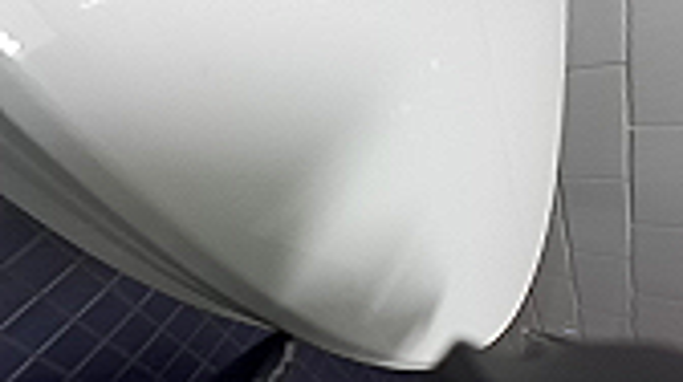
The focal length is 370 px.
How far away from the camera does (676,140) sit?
0.402 m

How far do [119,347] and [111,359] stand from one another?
18 millimetres

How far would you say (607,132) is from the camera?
17.13 inches

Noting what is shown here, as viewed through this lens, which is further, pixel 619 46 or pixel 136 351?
pixel 136 351

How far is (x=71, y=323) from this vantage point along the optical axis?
474 mm

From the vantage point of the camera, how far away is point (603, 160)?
0.463 m

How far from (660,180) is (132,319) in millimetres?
727

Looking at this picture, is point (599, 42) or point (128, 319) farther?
point (128, 319)

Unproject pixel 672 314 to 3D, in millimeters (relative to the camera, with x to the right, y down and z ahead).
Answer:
(530, 180, 570)

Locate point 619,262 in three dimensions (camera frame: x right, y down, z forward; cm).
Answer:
(43.4, 9.4, 55.6)

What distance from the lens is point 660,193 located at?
0.451 m

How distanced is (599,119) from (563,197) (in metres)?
0.140

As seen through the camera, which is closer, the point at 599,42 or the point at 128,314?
the point at 599,42

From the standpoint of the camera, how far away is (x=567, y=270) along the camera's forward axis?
638mm

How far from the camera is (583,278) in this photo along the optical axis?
625 mm

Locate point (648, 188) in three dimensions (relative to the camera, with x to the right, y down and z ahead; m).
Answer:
(0.393, -0.015, 0.456)

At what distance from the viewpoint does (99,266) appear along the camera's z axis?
49.5 centimetres

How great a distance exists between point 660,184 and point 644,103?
11.8cm

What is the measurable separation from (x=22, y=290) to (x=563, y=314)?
894 mm

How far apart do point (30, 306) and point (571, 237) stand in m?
0.764

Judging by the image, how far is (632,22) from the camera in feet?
1.159
